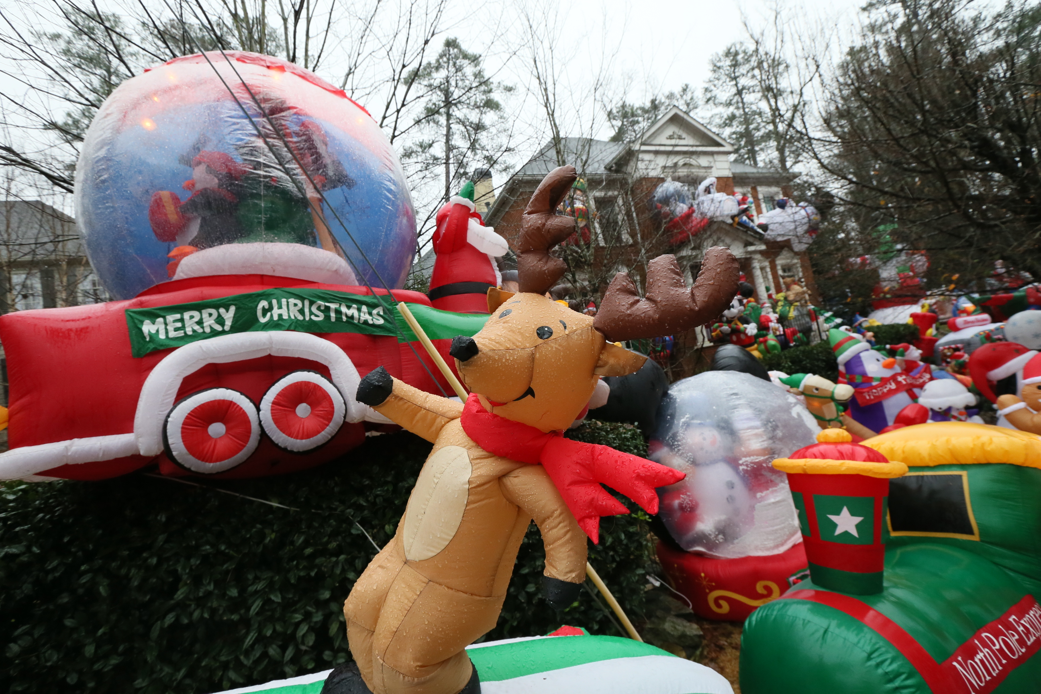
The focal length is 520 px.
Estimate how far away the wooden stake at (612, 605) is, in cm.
240.2
